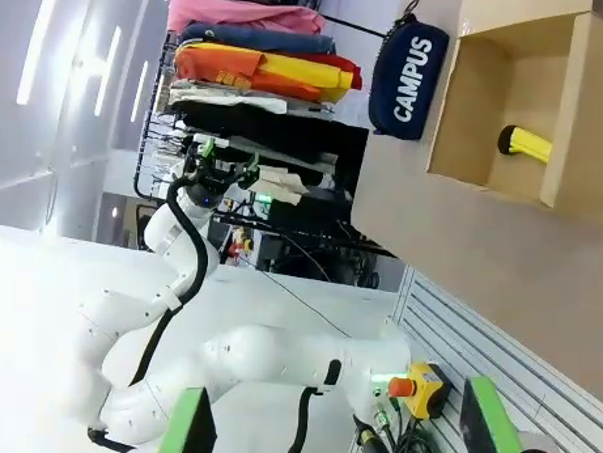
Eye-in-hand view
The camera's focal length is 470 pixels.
Query: Camera distance of pixel (x=353, y=388), in centimeters? Just the number.
Result: 91.6
Query: How far is pixel (x=84, y=43) from me, looking through this camera, in centimeters? Just the number.
Result: 384.7
Query: How do pixel (x=98, y=121) and pixel (x=229, y=348) compare, which is closer to the camera?
Result: pixel (x=229, y=348)
Query: For pixel (x=206, y=75) and pixel (x=499, y=240), which is farther from the camera?
Result: pixel (x=206, y=75)
